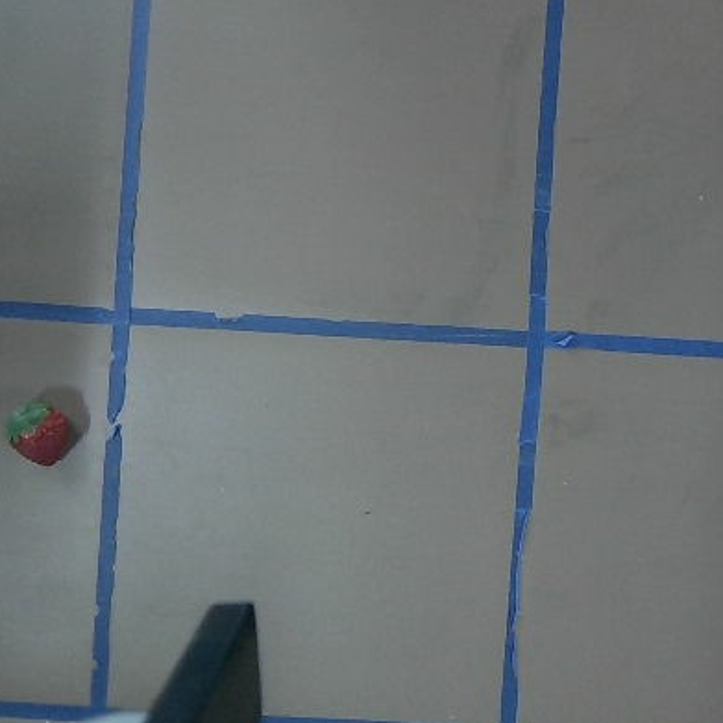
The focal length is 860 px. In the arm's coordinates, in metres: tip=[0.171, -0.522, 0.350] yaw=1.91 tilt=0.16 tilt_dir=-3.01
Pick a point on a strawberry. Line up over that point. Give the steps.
Strawberry: at (41, 431)
Where the gripper would land: (457, 436)
Gap right in the image ≈ -0.231 m
Gap up in the image ≈ 0.010 m
Image right, in the arm's axes = (cos(yaw), sin(yaw)) = (cos(1.91), sin(1.91)) = (-0.333, 0.943)
Image up, in the arm's axes = (-sin(yaw), cos(yaw)) = (-0.943, -0.333)
Move = gap right × image right + gap up × image up = -0.231 × (-0.333, 0.943) + 0.010 × (-0.943, -0.333) = (0.067, -0.221) m
New position = tip + move = (0.171, -0.522) + (0.067, -0.221) = (0.238, -0.743) m
Distance to move = √(0.067² + (-0.221)²) = 0.231 m
Lined up to begin with (within 0.02 m)? 0.231 ≥ 0.02, so no
